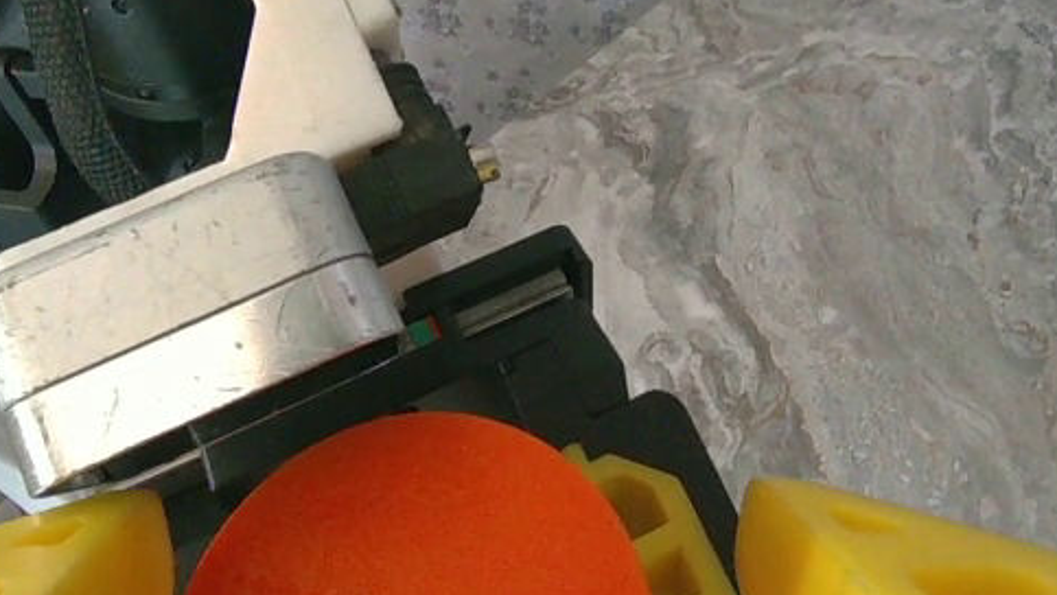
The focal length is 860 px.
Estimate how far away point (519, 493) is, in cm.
8.9
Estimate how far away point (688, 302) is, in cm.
53.4
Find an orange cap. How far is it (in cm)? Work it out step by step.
Location: (430, 572)
Opposite edges: (198, 569), (640, 569)
Size in the image = 640 − 198 = 442 px
True size ≈ 4.5 cm
Distance = focal length × true size ÷ size in the image = 860 × 4.5 ÷ 442 = 8.8 cm
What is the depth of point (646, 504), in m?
0.135
